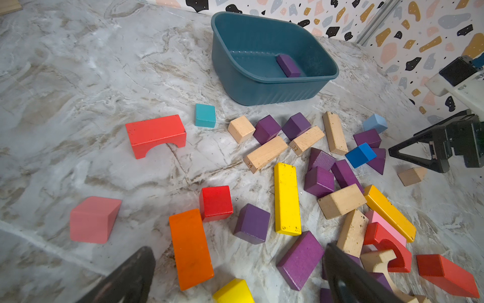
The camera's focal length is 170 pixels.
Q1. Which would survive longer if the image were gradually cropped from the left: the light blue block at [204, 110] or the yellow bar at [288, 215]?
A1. the yellow bar

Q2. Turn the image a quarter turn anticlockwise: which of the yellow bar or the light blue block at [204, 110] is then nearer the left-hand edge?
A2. the light blue block

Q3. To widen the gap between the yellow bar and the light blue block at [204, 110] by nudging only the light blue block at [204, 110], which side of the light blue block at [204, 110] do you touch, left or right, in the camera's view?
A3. right

